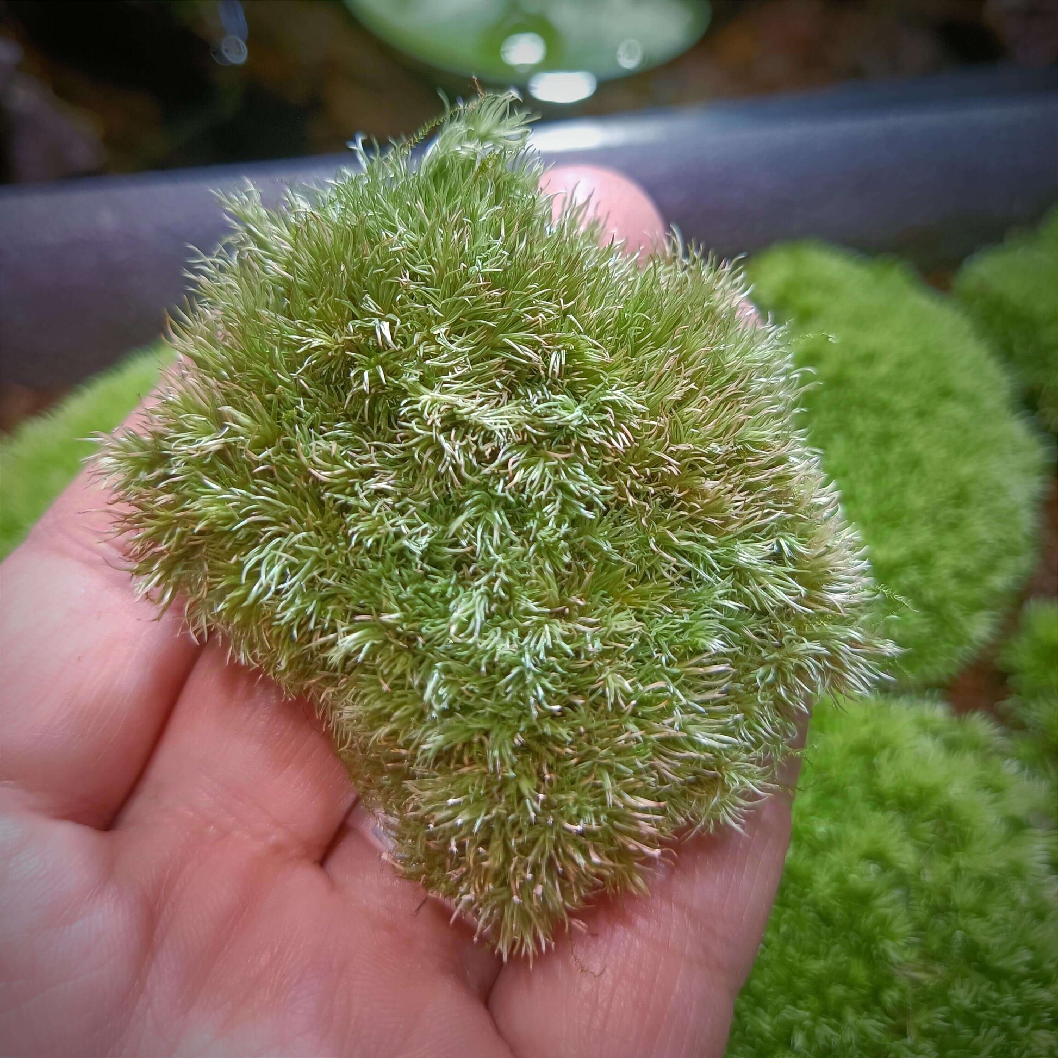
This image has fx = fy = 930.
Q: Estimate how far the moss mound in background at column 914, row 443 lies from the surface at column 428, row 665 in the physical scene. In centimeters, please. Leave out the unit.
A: 9
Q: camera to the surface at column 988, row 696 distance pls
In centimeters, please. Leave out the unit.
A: 13
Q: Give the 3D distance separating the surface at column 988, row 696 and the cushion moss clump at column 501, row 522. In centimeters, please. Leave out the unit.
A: 9
